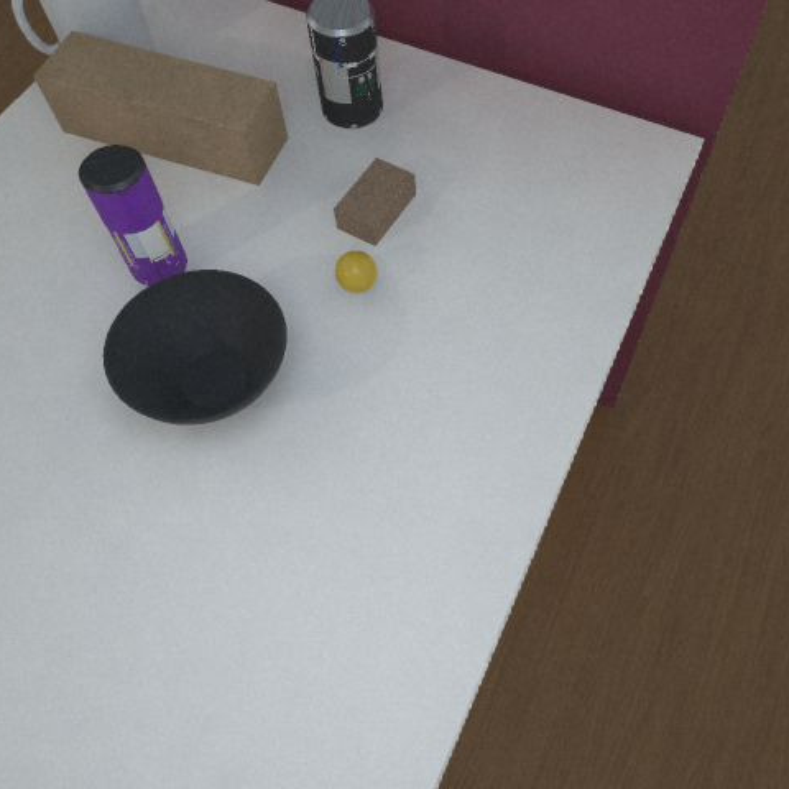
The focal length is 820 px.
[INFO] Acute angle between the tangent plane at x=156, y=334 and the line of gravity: 38°
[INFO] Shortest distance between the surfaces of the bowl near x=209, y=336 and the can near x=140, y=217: 4.3 cm
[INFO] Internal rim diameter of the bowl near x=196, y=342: 14.3 cm
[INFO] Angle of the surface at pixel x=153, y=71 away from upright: 90°
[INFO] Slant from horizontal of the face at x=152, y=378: 49°
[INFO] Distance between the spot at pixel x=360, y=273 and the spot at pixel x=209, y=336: 14.6 cm
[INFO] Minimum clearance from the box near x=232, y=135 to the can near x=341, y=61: 4.6 cm
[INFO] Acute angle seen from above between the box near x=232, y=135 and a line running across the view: 21°
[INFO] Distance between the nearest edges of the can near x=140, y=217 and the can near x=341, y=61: 21.5 cm
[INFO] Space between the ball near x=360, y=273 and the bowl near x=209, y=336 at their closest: 7.5 cm
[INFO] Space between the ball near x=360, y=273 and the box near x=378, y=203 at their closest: 2.8 cm
